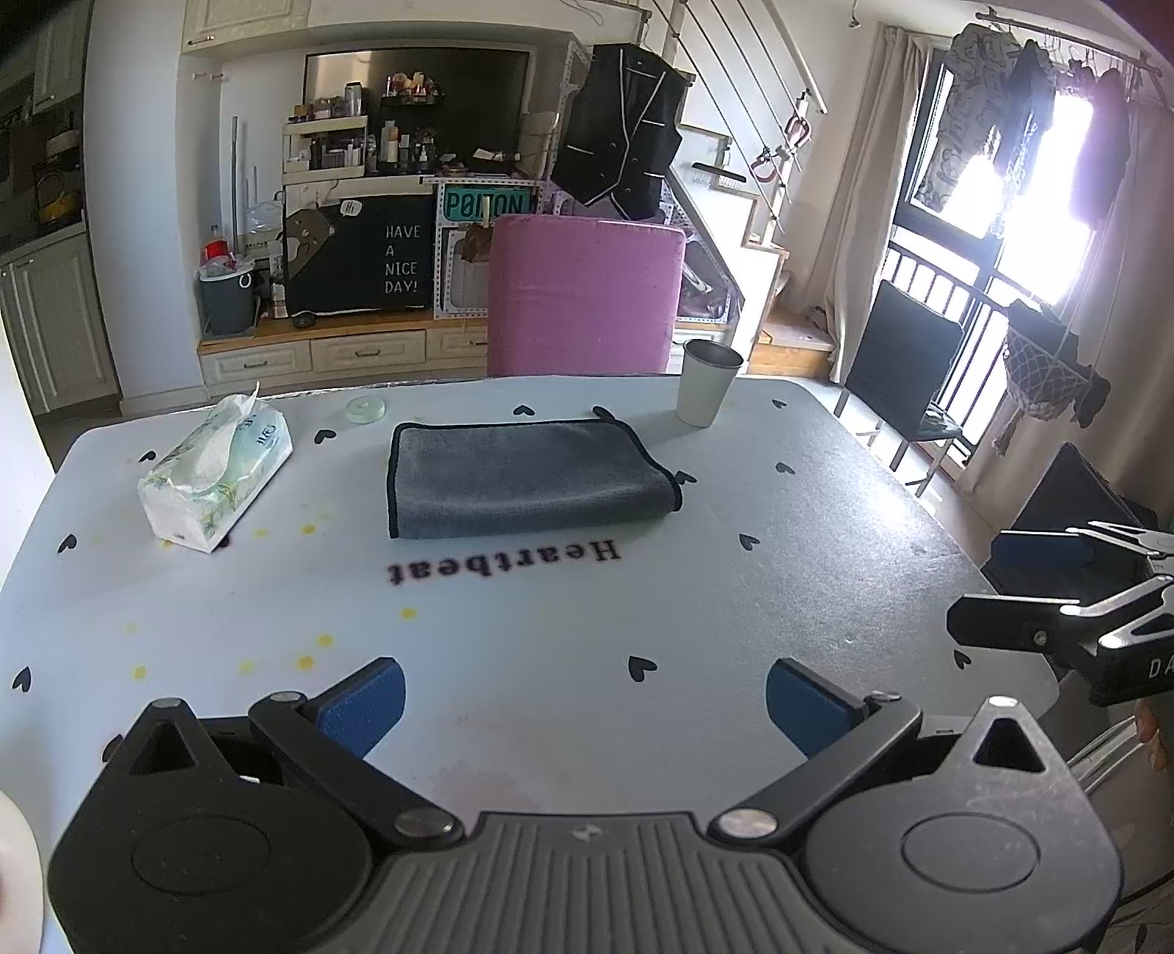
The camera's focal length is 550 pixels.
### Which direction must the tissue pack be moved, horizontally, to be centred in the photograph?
Right

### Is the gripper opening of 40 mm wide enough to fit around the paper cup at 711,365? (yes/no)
No

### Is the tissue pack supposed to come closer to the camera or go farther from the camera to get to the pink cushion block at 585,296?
Farther

